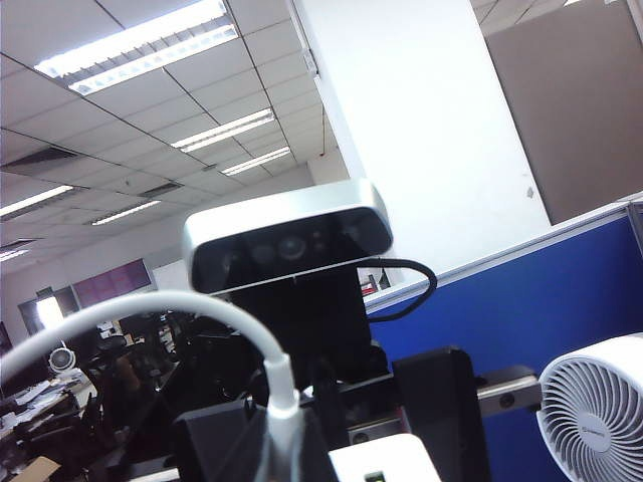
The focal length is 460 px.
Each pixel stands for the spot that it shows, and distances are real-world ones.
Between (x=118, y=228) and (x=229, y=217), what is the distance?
269.97 inches

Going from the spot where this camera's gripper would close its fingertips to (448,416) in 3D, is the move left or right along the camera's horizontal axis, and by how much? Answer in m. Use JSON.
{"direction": "right", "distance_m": 0.052}

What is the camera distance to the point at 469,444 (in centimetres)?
16.5

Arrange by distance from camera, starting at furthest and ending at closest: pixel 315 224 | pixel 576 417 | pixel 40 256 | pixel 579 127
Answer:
pixel 40 256
pixel 579 127
pixel 576 417
pixel 315 224

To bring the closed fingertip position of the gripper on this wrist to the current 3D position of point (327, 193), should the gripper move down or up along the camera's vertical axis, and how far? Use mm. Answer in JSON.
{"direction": "up", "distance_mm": 54}

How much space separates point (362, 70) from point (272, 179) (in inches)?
185.36

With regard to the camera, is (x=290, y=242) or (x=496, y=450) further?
(x=496, y=450)

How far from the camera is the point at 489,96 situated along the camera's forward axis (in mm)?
2014

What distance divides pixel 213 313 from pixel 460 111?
2097mm

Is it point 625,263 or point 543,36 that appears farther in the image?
point 543,36

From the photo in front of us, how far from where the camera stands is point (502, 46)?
6.689 ft

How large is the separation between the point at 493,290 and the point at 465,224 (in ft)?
4.447

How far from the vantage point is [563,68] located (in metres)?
1.968

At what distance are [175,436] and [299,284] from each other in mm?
72

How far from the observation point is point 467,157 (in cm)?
201.8

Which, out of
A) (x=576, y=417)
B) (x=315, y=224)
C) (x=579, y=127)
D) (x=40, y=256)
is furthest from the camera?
(x=40, y=256)

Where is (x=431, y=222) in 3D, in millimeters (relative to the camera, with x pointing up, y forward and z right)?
(76, 2022, 462)

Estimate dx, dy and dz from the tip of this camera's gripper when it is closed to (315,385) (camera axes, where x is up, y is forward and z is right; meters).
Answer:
(-0.022, 0.090, 0.004)

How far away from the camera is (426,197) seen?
2025 mm

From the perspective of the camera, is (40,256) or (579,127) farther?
(40,256)

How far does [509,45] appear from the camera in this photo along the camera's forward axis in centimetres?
202.8

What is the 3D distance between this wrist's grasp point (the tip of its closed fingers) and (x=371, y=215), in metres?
0.085

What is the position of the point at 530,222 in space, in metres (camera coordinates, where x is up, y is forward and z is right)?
(0.075, 2.004, 0.890)

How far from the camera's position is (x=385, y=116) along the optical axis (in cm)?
203.4

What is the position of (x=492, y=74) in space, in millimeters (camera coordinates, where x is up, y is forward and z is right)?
(725, 2018, 728)

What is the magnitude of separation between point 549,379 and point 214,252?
1.957ft

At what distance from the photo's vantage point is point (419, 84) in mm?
2023
